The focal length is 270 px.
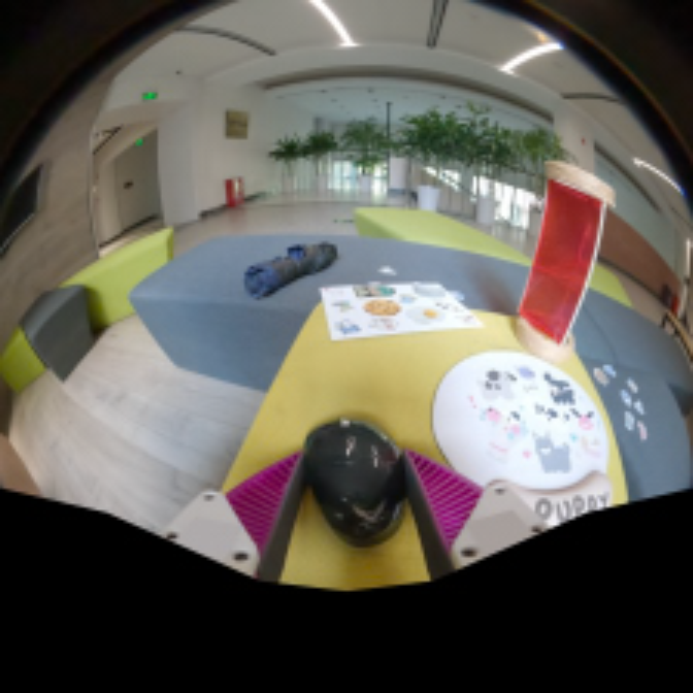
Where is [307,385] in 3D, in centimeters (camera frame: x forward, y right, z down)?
(26.5, -3.9, 3.9)

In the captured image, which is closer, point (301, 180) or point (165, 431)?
point (165, 431)

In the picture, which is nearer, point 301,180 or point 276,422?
point 276,422

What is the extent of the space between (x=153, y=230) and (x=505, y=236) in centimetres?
610.7

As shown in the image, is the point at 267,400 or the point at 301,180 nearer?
the point at 267,400

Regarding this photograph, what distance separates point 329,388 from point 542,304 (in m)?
0.295

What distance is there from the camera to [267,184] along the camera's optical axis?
543.3 cm

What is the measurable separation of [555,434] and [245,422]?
73.1cm

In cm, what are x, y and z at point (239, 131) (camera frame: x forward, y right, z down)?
(389.8, -223.1, -445.9)

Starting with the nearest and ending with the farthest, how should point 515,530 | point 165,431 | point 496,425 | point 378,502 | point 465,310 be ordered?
point 515,530
point 378,502
point 496,425
point 465,310
point 165,431

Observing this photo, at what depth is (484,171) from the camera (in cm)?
342.4

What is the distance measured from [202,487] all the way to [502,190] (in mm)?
5214

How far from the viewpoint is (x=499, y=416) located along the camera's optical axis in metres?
0.223

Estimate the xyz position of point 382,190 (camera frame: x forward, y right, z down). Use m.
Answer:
(5.247, 0.774, -3.438)

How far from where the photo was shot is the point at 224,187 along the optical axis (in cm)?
422.0

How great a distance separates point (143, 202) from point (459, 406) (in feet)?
26.541

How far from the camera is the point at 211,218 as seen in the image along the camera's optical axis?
12.330ft

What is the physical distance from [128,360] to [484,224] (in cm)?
438.7

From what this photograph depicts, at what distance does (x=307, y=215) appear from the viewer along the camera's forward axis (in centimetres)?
327.3

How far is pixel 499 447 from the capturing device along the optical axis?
0.196m

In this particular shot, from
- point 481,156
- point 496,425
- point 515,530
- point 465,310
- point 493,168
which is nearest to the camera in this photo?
point 515,530

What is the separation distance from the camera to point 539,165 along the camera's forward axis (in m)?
2.571

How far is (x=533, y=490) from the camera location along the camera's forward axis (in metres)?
0.155
